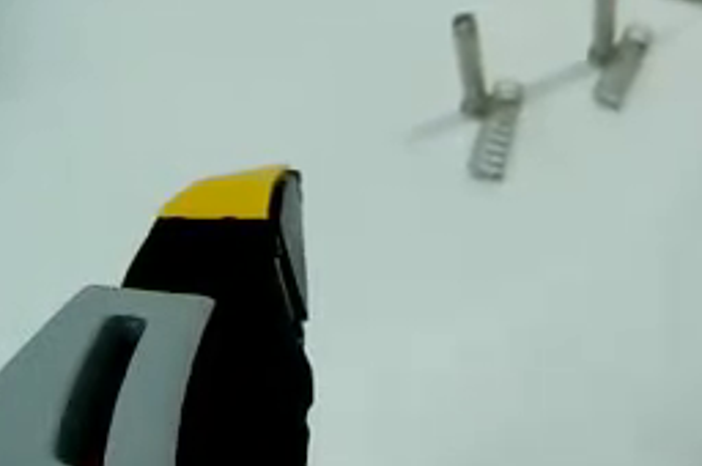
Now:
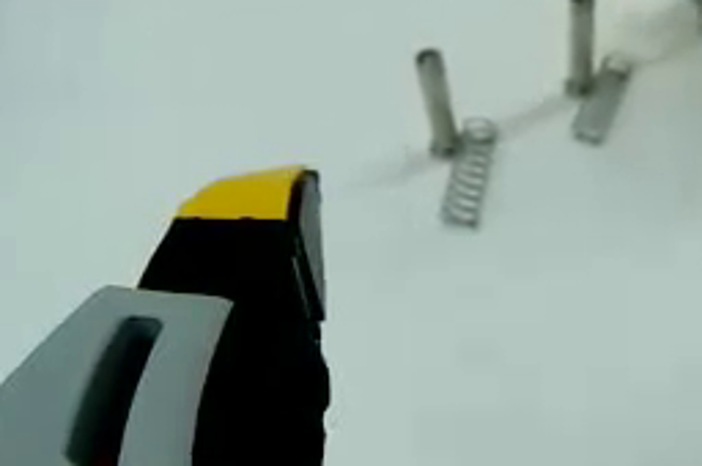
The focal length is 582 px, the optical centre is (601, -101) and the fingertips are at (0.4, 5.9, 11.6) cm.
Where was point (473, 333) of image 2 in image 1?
[494, 281]
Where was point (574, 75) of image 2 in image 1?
[597, 43]
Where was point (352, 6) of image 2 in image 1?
out of view
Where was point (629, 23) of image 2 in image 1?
out of view
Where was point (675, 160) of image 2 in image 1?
[689, 129]
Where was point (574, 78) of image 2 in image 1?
[597, 46]
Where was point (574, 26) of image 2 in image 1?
out of view
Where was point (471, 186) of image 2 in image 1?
[498, 144]
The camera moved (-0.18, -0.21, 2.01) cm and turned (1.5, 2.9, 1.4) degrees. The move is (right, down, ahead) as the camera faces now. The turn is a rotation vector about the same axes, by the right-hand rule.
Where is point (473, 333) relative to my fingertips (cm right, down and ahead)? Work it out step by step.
Same point in image 1: (494, 281)
Lens distortion: too large to triangulate
Depth ≈ 16.5 cm
Right of the camera ≈ -4.7 cm
Down from the camera ≈ 15.8 cm
From the fingertips = (right, down, depth) - fingertips = (-4.7, 15.8, 16.5) - (0.4, 5.9, 11.6) = (-5.1, 9.9, 4.9) cm
Between the fingers? no
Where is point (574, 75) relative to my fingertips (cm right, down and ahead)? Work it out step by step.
Same point in image 1: (597, 43)
Lens distortion: too large to triangulate
Depth ≈ 27.7 cm
Right of the camera ≈ -1.4 cm
Down from the camera ≈ 8.6 cm
From the fingertips = (right, down, depth) - fingertips = (-1.4, 8.6, 27.7) - (0.4, 5.9, 11.6) = (-1.8, 2.7, 16.1) cm
Between the fingers? no
